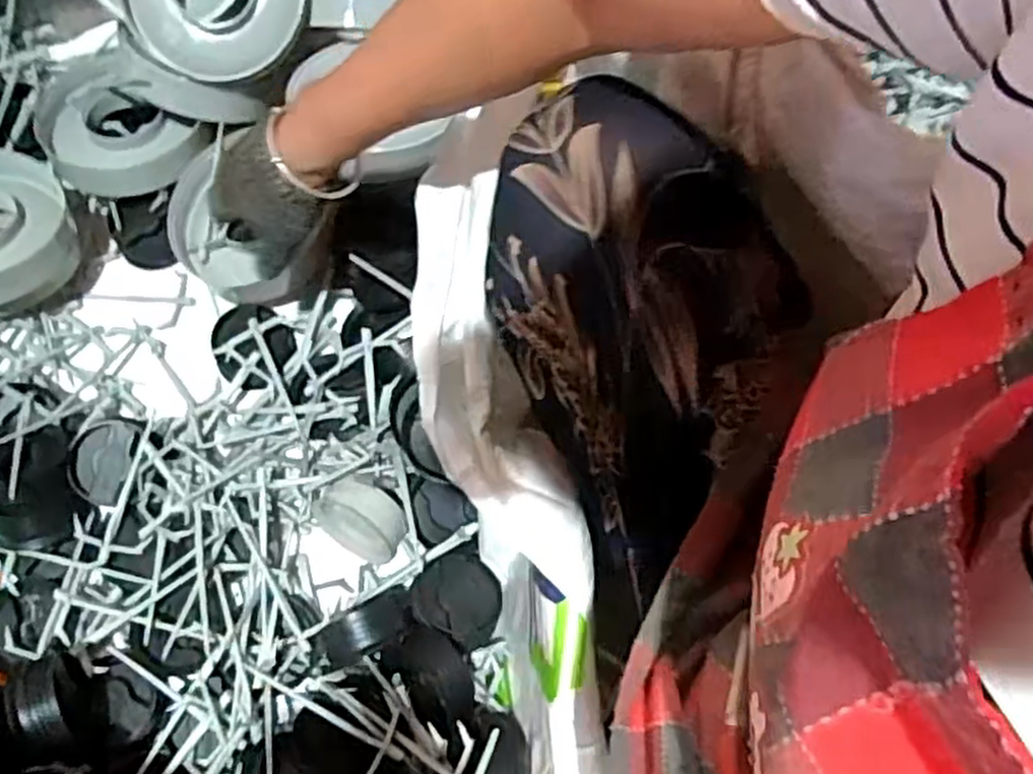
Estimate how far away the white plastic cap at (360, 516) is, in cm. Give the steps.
Edges: (322, 490), (397, 549)
Real size: about 7.6 cm
Size in the image = sqrt((397 - 322)^2 + (549 - 490)^2) = 95 px
Focal length: about 770 px
Depth = focal length * real size / size in the image = 770 * 7.6 / 95 = 61.6 cm
